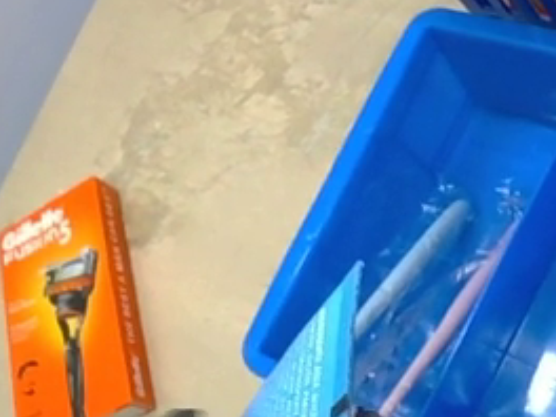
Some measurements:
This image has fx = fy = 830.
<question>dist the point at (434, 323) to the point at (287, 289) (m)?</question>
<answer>0.083 m.</answer>
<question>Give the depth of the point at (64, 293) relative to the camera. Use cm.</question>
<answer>57.0 cm.</answer>
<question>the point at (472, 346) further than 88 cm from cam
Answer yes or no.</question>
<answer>No.</answer>
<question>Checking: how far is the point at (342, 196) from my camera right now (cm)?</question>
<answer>41.0 cm.</answer>
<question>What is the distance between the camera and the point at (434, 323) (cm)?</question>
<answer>42.6 cm.</answer>
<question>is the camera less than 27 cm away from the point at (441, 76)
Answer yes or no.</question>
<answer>No.</answer>
